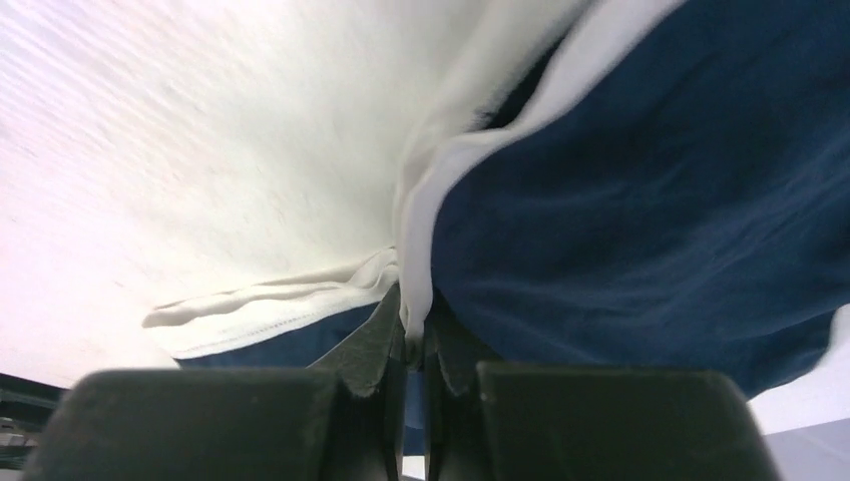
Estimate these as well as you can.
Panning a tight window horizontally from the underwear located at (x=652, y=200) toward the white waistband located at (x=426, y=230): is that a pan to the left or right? left
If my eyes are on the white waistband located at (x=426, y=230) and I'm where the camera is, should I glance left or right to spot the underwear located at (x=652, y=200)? right
